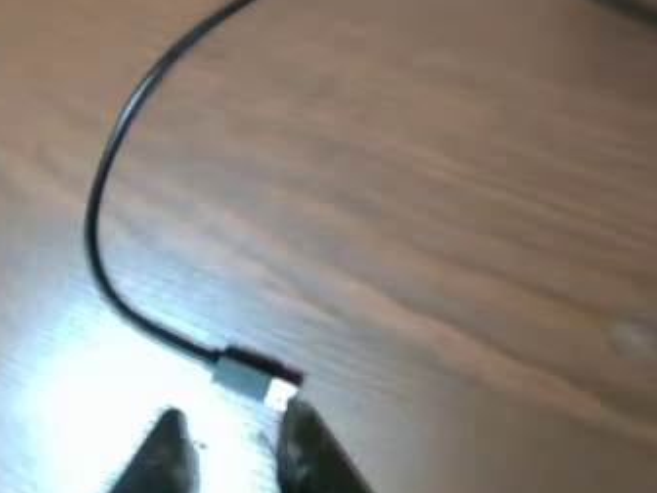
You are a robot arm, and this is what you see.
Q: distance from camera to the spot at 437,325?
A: Depth: 29.2 centimeters.
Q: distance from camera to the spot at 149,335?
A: Depth: 30.2 centimeters.
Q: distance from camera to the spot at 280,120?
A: Depth: 28.4 centimeters.
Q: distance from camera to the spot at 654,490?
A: Depth: 29.6 centimeters.
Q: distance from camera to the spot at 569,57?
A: Depth: 27.5 centimeters.
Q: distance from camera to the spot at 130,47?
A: Depth: 28.4 centimeters.
